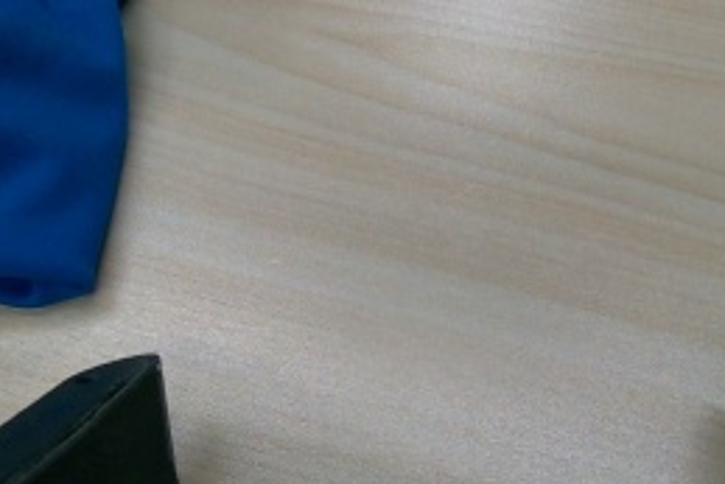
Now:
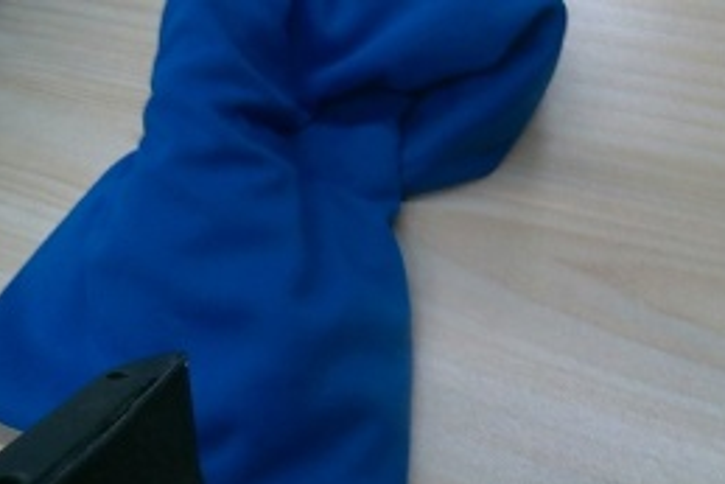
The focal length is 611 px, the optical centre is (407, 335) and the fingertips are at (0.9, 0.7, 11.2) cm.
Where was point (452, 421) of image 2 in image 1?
[179, 193]
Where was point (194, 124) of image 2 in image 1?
out of view
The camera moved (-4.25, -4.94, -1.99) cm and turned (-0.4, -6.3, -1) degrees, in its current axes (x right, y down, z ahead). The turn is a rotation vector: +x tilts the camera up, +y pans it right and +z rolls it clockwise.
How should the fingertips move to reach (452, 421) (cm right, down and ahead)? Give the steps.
Same point in image 1: (179, 193)
Lens distortion: small
Corrected for the turn = (179, 193) rotated by (0.4, 6.3, 1) degrees = (255, 190)
Parallax in y = 190 - 421 = -231 px
Pixels from centre = 190 - 335 = -145 px
Depth = (focal length · move down - pixels from centre · move ahead) / parallax = (611 · (-4.94) - (-145) · (-1.99)) / (-231) = (-3018.34 - 288.55) / (-231) = -3306.89 / (-231) = 14.3 cm
Right of the camera = (x - centre x) · depth / focal length = (452 - 407) · 14.3 / 611 = 1.1 cm
Down from the camera = (y - centre y) · depth / focal length = (421 - 335) · 14.3 / 611 = 2.0 cm
From the fingertips = (right, down, depth) - fingertips = (1.1, 2.0, 14.3) - (0.9, 0.7, 11.2) = (0.2, 1.3, 3.1) cm
Would closing now pinch that exact spot? no
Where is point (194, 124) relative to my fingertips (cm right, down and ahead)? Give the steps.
Same point in image 1: out of view, so can't triangulate
Depth by eye ≈ 12.5 cm
Right of the camera = (x - centre x) · depth / focal length = (194 - 407) · 12.5 / 611 = -4.4 cm
Down from the camera = (y - centre y) · depth / focal length = (124 - 335) · 12.5 / 611 = -4.3 cm
From the fingertips = (right, down, depth) - fingertips = (-4.4, -4.3, 12.5) - (0.9, 0.7, 11.2) = (-5.3, -5.0, 1.3) cm
Would closing now pinch that exact spot? no
